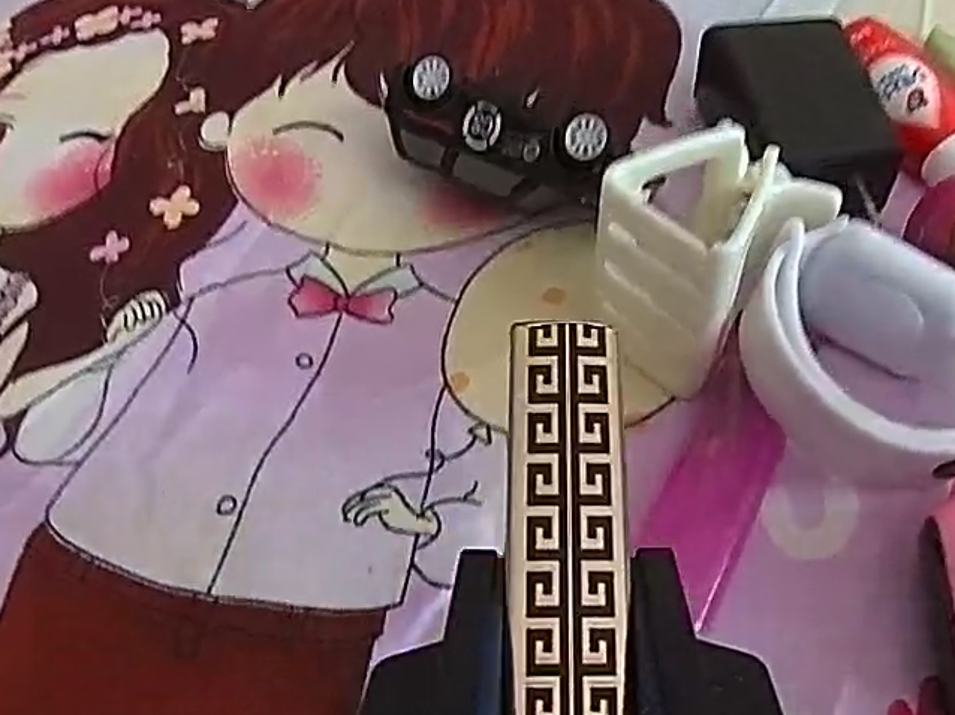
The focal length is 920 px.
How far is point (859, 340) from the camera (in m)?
0.20
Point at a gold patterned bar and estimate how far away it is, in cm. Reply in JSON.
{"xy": [571, 566], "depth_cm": 10.9}
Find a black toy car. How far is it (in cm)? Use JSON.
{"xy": [496, 147], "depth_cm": 21.7}
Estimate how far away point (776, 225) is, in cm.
19.1
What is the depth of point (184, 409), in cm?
19.9
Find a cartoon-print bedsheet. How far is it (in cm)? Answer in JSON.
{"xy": [30, 424], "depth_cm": 19.4}
